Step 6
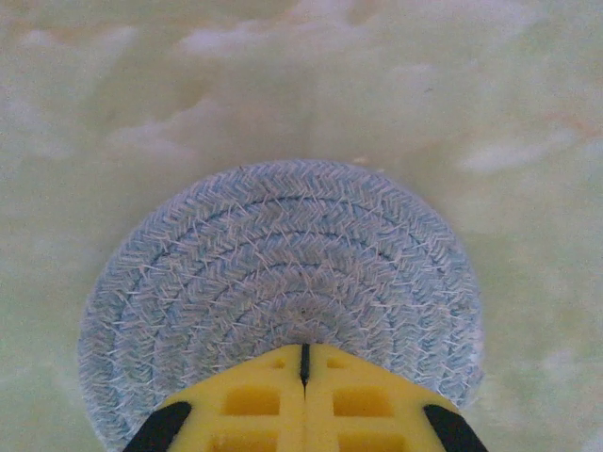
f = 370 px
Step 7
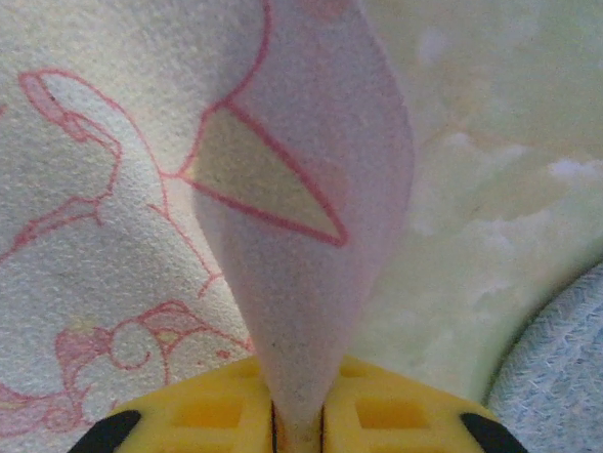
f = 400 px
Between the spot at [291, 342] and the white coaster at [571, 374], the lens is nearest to the spot at [291, 342].
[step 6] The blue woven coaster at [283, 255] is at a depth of 0.087 m.
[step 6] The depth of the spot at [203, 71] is 0.077 m.
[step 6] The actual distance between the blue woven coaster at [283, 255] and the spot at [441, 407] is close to 0.044 m.
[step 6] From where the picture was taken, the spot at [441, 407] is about 0.061 m away.
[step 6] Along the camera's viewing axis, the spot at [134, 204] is 0.082 m out.
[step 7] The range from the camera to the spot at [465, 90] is 0.087 m.
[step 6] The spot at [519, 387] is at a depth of 0.115 m.
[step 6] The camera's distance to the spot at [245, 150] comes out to 0.083 m.
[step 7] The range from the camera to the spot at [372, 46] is 0.075 m.
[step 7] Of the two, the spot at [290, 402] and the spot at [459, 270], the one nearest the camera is the spot at [290, 402].
